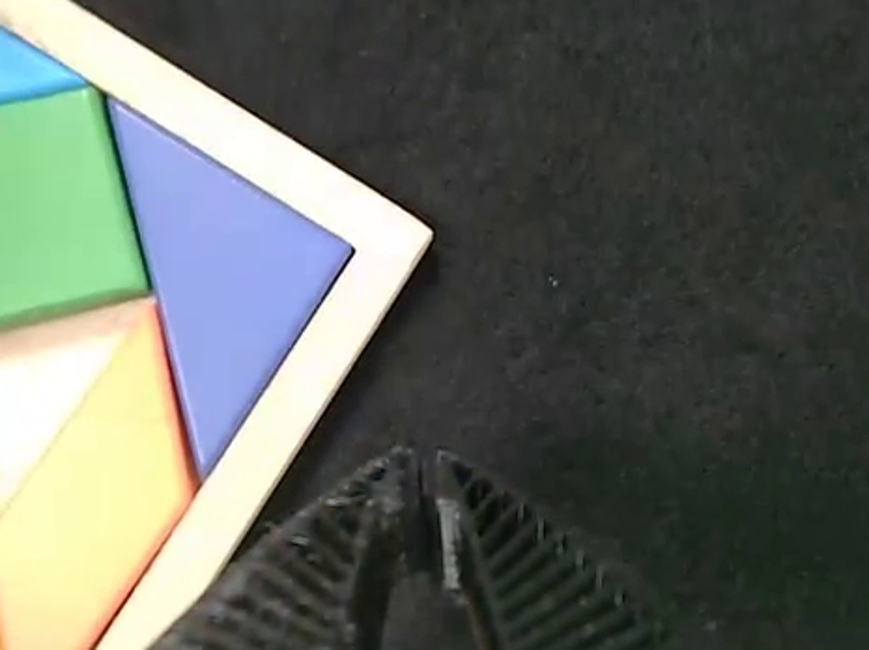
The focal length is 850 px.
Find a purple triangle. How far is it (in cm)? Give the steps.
Pixel: (223, 286)
Edge pixels: (153, 289), (346, 242)
Apparent size = sqrt((346 - 153)^2 + (289 - 242)^2) = 199 px
Physical size: about 3.5 cm
Distance from the camera = focal length * physical size / apparent size = 850 * 3.5 / 199 = 14.9 cm
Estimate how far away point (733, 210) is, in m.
0.164
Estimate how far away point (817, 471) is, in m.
0.165
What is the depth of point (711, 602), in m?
0.162
